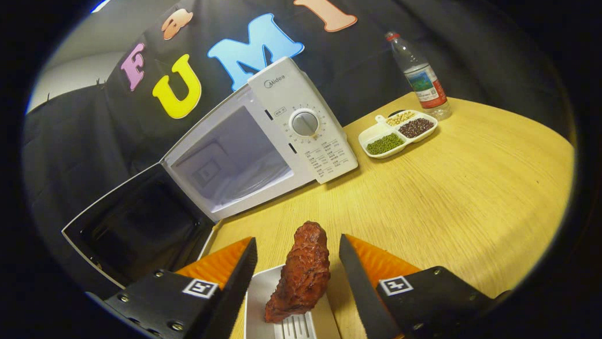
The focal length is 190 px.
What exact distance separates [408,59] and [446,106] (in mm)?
120

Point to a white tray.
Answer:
(294, 336)

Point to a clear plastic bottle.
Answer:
(420,76)

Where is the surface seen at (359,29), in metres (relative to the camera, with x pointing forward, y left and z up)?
(0.513, -0.230, 0.620)

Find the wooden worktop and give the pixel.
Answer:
(472, 198)

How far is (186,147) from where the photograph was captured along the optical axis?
1.053ft

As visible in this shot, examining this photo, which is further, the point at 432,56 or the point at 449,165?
the point at 432,56

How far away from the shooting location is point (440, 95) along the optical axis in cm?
24.7

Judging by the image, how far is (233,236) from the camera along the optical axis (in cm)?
35.1

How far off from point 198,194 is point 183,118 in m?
0.561

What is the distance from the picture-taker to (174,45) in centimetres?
57.7

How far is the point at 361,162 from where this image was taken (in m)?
0.319

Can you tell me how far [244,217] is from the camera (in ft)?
1.291

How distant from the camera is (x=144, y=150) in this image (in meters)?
0.805

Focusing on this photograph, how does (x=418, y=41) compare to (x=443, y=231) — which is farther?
(x=418, y=41)

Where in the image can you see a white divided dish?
(399, 133)

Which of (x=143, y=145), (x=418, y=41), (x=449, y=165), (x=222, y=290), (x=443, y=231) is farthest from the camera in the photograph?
(x=143, y=145)

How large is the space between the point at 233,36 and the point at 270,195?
0.756 m

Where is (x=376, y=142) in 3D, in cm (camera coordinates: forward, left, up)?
(32.4, -13.9, 5.7)

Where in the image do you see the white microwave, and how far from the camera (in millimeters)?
[300,117], 261 millimeters

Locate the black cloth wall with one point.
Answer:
(432,13)

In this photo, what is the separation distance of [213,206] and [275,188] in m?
0.196

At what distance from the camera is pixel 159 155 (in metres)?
0.815
